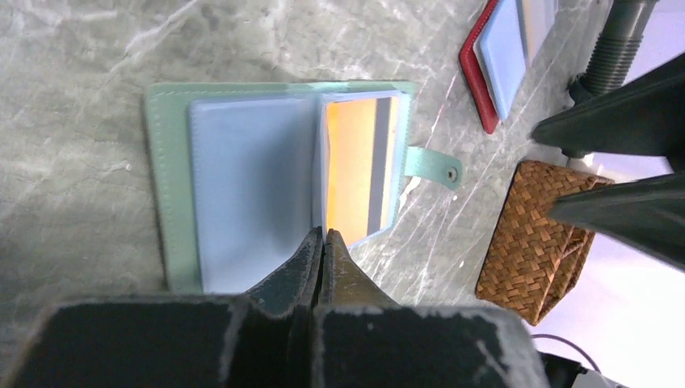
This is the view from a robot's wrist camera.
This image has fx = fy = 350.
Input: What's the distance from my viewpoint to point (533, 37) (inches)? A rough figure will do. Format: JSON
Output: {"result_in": 12}
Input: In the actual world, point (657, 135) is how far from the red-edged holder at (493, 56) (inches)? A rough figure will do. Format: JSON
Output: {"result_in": 5}
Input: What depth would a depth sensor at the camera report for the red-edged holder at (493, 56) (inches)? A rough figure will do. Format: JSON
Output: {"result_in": 11}
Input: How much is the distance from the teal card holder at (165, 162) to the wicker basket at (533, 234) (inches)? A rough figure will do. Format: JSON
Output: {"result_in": 16}
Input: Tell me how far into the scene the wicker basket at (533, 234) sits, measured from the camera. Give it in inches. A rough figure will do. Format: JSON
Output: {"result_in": 16}
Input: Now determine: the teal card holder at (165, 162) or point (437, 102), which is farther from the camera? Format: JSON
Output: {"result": "point (437, 102)"}
